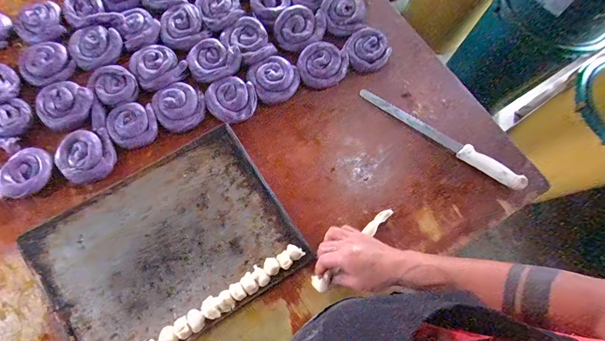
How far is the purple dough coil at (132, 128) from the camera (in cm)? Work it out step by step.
Endpoints: (106, 125), (158, 125)
Physical span ≈ 11.1 cm
Span in pixels = 158 - 106 = 52 px
Focal length ≈ 300 px
Depth = focal length · physical span / span in pixels = 300 · 11.1 / 52 = 64.0 cm
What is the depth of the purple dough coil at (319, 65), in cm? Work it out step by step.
Endpoints: (296, 65), (348, 65)
Physical span ≈ 12.2 cm
Span in pixels = 348 - 296 = 52 px
Depth = focal length · physical span / span in pixels = 300 · 12.2 / 52 = 70.4 cm
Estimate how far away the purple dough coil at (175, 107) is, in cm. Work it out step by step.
Endpoints: (152, 107), (205, 107)
Physical span ≈ 11.6 cm
Span in pixels = 205 - 152 = 53 px
Depth = focal length · physical span / span in pixels = 300 · 11.6 / 53 = 65.7 cm
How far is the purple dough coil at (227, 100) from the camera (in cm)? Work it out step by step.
Endpoints: (204, 99), (257, 99)
Physical span ≈ 11.7 cm
Span in pixels = 257 - 204 = 53 px
Depth = focal length · physical span / span in pixels = 300 · 11.7 / 53 = 66.2 cm
